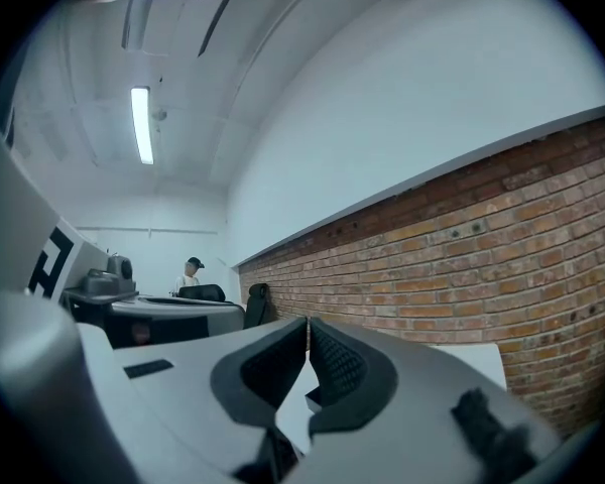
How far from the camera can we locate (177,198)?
2578 mm

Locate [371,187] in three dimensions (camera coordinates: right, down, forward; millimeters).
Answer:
(290, -234, 590)

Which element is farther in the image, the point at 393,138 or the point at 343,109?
the point at 343,109

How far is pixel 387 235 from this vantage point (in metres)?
0.665

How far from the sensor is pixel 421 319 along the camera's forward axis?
0.505 meters

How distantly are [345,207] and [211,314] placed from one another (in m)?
0.697

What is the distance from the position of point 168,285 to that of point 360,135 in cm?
326.2

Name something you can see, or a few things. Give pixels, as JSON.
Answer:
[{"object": "person", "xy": [190, 272]}]

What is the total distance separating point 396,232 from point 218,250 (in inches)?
119.30

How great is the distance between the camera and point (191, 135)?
1.743 m

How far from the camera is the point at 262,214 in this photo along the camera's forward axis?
1.485 metres

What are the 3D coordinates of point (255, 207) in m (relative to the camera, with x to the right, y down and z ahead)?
(-0.526, -0.389, 1.655)

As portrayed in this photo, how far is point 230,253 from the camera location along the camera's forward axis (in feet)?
8.821

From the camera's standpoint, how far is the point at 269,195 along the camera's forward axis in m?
1.380

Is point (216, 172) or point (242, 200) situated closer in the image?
point (242, 200)

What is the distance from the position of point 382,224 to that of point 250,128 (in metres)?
2.281

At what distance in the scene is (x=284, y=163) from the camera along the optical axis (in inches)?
46.47

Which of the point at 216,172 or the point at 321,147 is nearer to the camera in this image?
the point at 321,147
